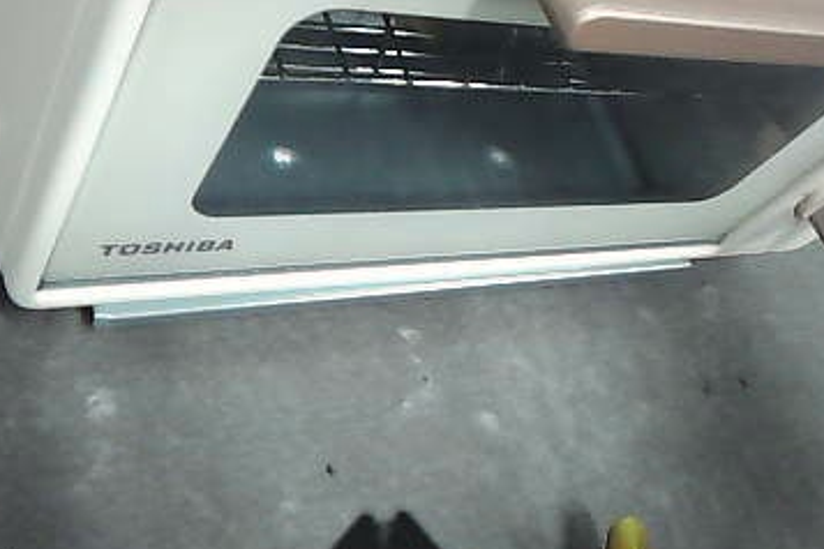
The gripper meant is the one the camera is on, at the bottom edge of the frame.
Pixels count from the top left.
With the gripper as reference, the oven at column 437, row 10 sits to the right.
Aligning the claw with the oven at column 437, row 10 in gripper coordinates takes 1 cm to the right and 5 cm up.
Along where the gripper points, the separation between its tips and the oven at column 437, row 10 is 15 cm.
